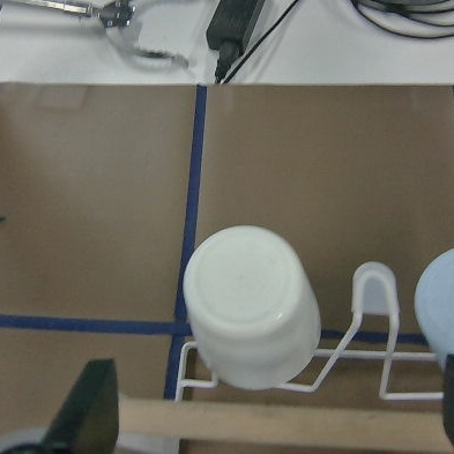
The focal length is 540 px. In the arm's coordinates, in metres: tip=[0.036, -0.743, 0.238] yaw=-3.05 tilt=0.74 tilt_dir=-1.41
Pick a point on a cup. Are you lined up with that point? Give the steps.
Cup: at (250, 298)
Spot straight below the gripper: (281, 415)
Error right in the picture ≈ -0.010 m
Error up in the picture ≈ 0.052 m
Picture right, in the arm's axes = (cos(yaw), sin(yaw)) = (cos(-3.05), sin(-3.05)) = (-0.996, -0.091)
Picture up, in the arm's axes = (-sin(yaw), cos(yaw)) = (0.091, -0.996)
Move = error right · picture right + error up · picture up = -0.010 · (-0.996, -0.091) + 0.052 · (0.091, -0.996) = (0.015, -0.051) m
Target = tip + move = (0.036, -0.743) + (0.015, -0.051) = (0.051, -0.794) m
Distance to move = √(0.015² + (-0.051)²) = 0.053 m
Lined up (within 0.02 m)? 0.053 ≥ 0.02, so no
